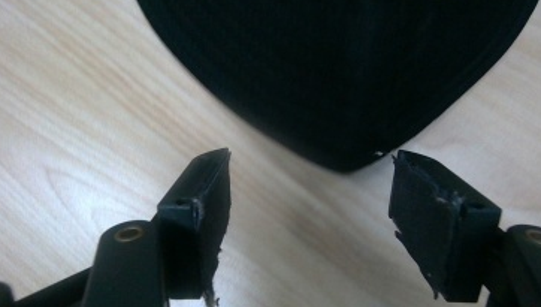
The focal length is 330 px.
Between the point at (165, 66) and the point at (513, 237), the more distant from the lens is the point at (165, 66).
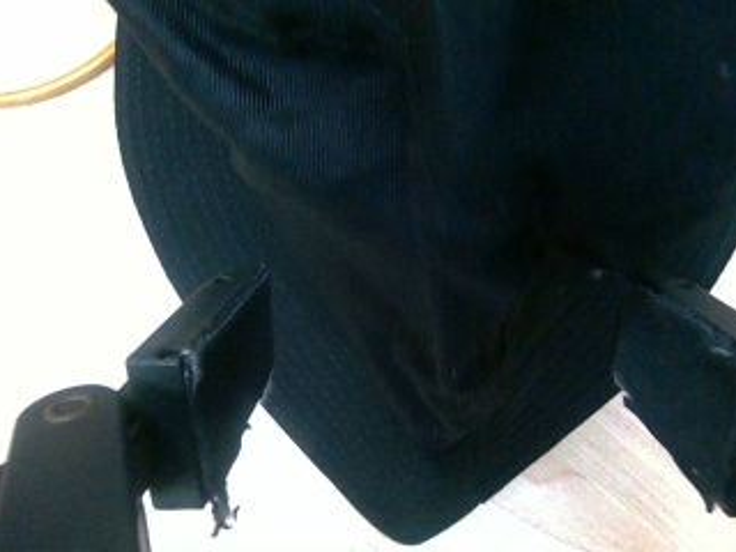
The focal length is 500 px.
Between the point at (359, 481) and the point at (196, 484), the more distant from the lens is the point at (359, 481).
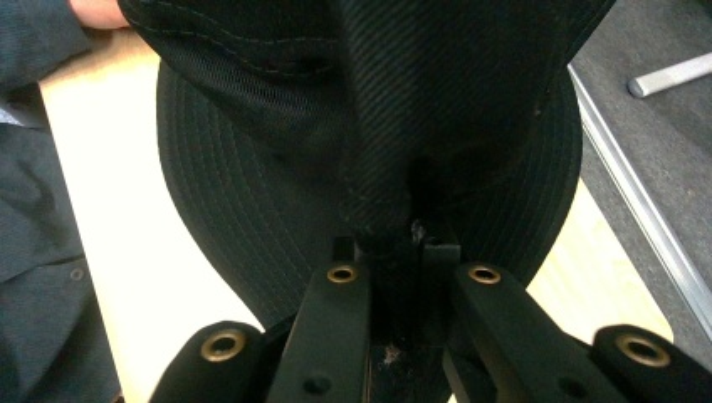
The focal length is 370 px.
Between the point at (106, 217) and the point at (699, 120), the more distant from the lens is the point at (699, 120).
